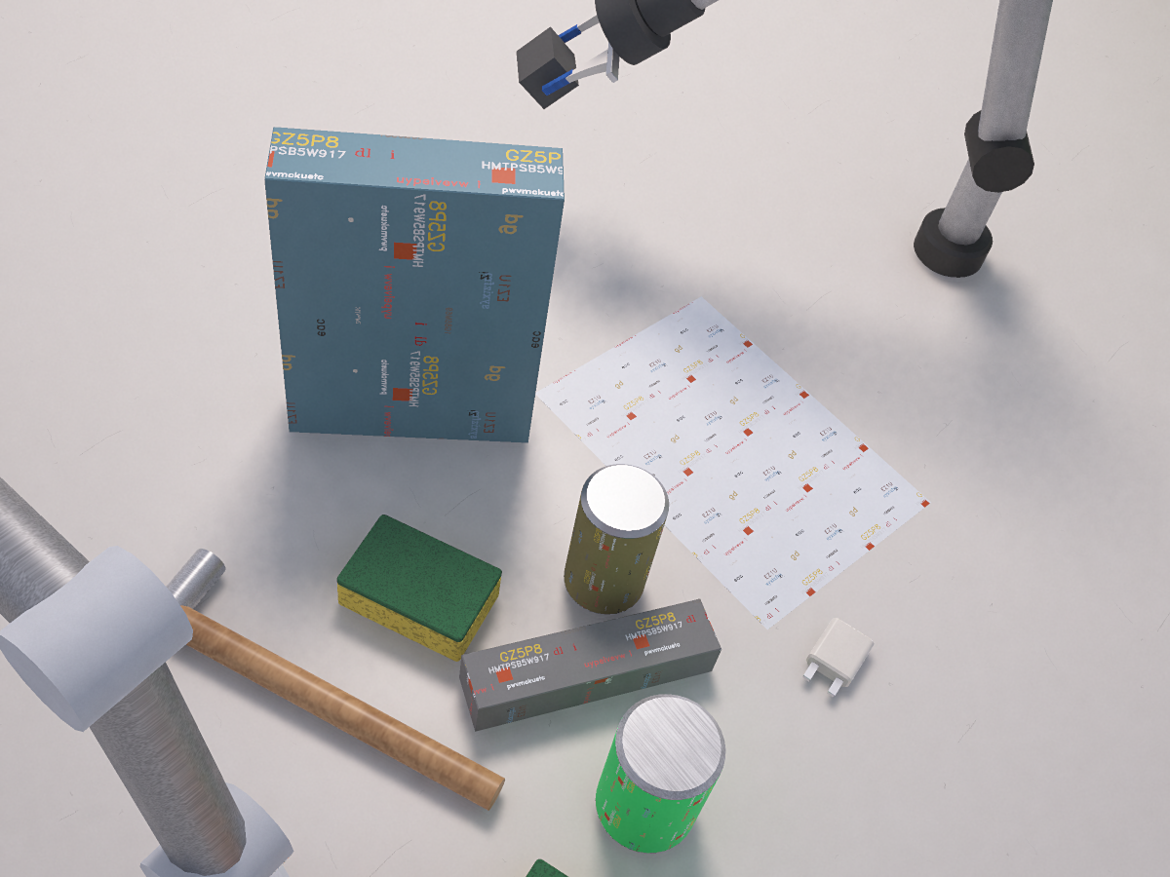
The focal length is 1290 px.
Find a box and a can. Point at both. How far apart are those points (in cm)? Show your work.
Box: at (411, 282), depth ≈ 95.1 cm
Can: at (614, 538), depth ≈ 93.2 cm
Difference across the image ≈ 24.0 cm
Depth difference = 95.1 − 93.2 = 1.9 cm
Total distance = √(difference across the image² + depth difference²) = √(24.0² + 1.9²) = 24.1 cm
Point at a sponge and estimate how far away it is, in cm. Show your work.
Pixel: (419, 587)
Edge pixels: (353, 554), (484, 618)
Apparent size = √((484 − 353)² + (618 − 554)²) = 146 px
Physical size ≈ 11.2 cm
Depth = focal length × physical size / apparent size = 1290 × 11.2 / 146 = 99.0 cm
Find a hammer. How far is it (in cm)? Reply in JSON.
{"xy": [324, 693], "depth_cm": 92.9}
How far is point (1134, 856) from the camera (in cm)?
95.9
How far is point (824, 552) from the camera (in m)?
1.09
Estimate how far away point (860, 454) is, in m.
1.16
